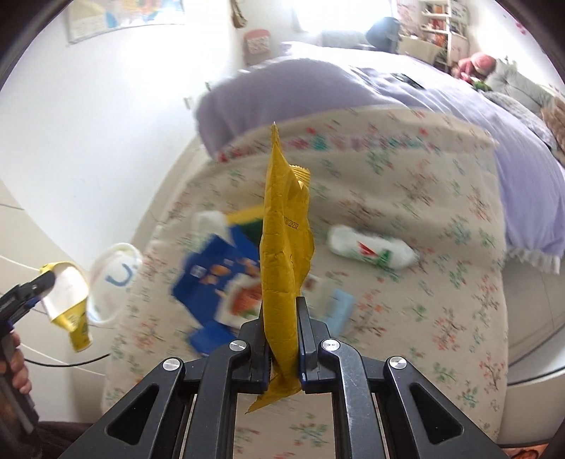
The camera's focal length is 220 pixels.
What's the z-distance of point (217, 370) from the camera in cm? Roughly is fine. 6
What is the depth value of point (170, 340) in cm? Roughly is fine. 23
How far back from the lens is point (177, 130) in cm? Roughly is fine. 95
Please tell me the depth of point (115, 276) as seen from the camera. I need it in cm. Roughly is fine. 41
What is the true 3D distance from point (115, 276) to point (170, 340) in cm? Roughly is fine. 32
point (123, 303) or point (442, 307) nearer to camera point (442, 307)
Tell me how far into the scene point (214, 245) sits, measured from the camera. I need it in cm. Roughly is fine. 21
